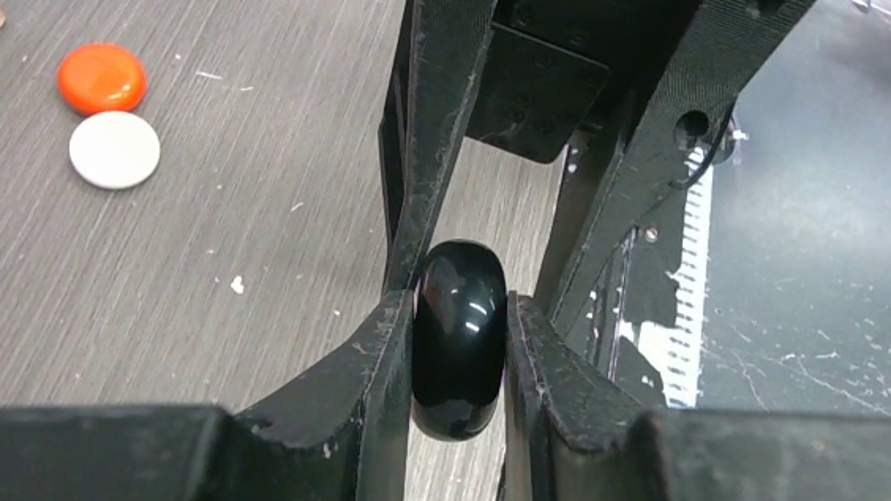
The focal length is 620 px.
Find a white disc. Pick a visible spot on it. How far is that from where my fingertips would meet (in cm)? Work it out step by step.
Where the fingertips would meet: at (452, 305), depth ≈ 14.9 cm
White disc: at (116, 146), depth ≈ 37.4 cm
Forward = object depth − fingertip depth = 37.4 − 14.9 = 22.5 cm
Right of the fingertips ≈ -20.8 cm
Down from the fingertips ≈ -7.1 cm
Distance = √(forward² + right² + down²) = √(22.5² + (-20.8)² + (-7.1)²) = 31.5 cm
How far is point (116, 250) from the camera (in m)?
0.367
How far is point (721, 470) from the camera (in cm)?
3.3
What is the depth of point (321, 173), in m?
0.424
